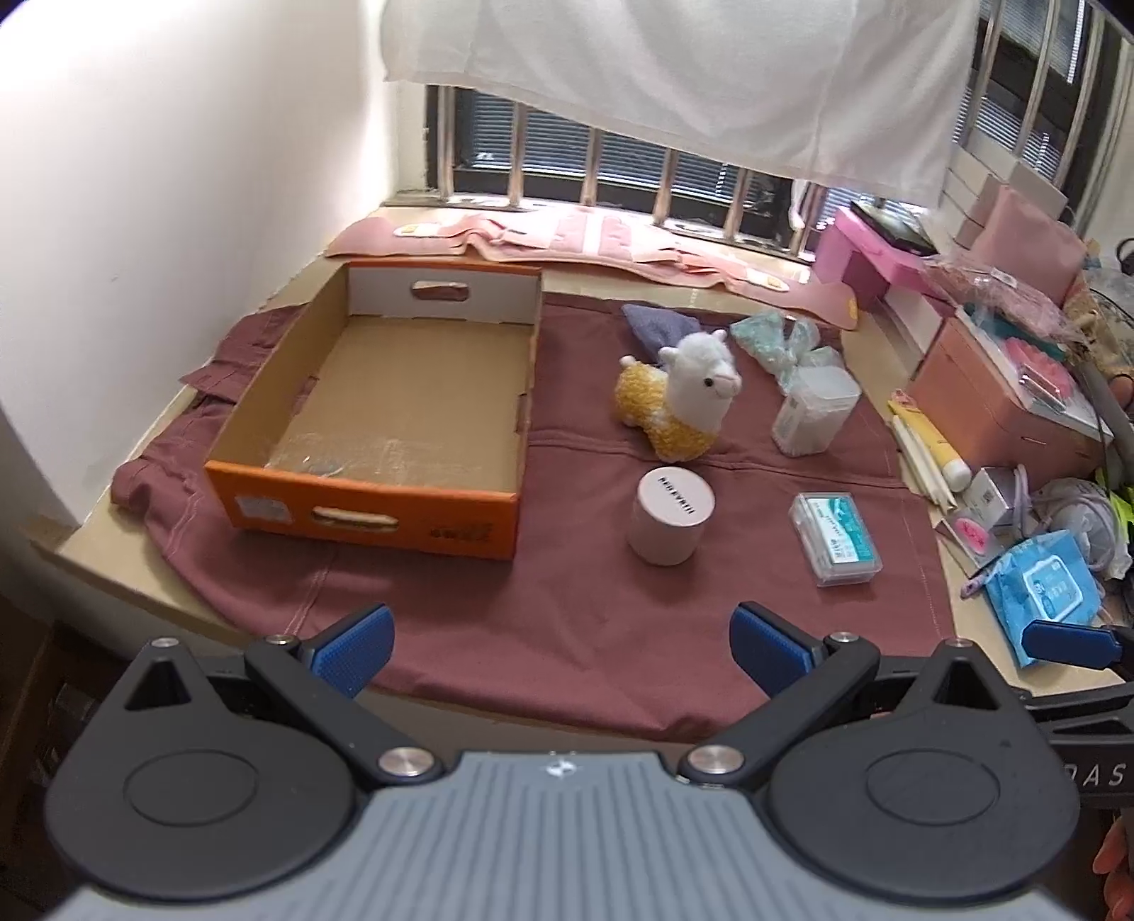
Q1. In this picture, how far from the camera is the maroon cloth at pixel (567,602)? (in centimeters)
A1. 34.8

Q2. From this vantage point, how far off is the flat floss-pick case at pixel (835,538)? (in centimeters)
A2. 37.8

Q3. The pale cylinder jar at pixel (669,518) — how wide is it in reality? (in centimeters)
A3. 5.1

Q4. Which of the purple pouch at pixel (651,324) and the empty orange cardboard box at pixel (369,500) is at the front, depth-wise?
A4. empty orange cardboard box

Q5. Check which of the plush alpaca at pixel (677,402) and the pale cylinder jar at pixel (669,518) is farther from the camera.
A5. plush alpaca

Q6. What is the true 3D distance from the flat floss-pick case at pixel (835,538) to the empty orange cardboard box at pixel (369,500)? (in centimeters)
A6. 34.2

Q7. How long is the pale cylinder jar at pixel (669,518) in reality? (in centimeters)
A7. 7.2

